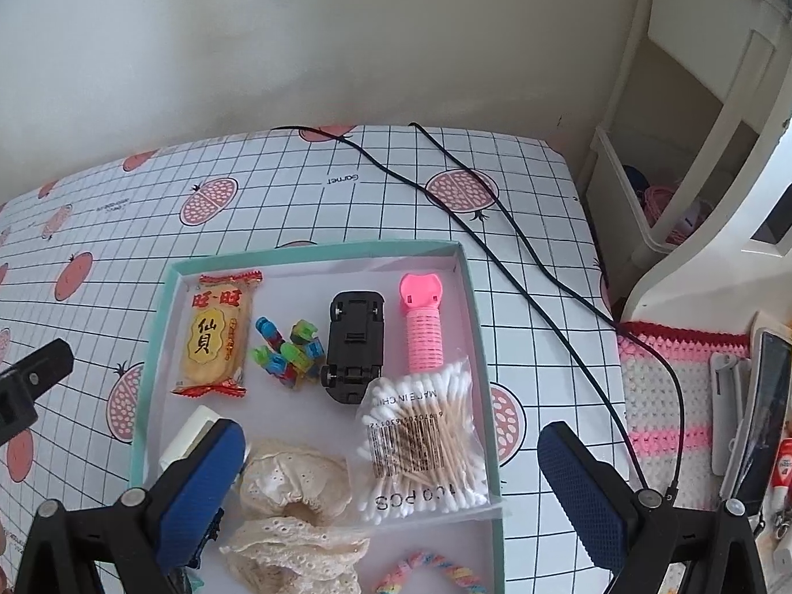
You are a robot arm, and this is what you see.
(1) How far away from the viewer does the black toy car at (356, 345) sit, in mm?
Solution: ~216 millimeters
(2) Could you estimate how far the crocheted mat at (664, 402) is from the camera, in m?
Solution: ~0.216 meters
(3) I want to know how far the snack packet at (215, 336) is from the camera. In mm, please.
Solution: ~220 millimeters
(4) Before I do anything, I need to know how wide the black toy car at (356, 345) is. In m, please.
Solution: ~0.034 meters
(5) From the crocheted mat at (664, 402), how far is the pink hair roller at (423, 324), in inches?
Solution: ~8.3 inches
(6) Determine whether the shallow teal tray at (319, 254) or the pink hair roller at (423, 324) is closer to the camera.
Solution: The pink hair roller
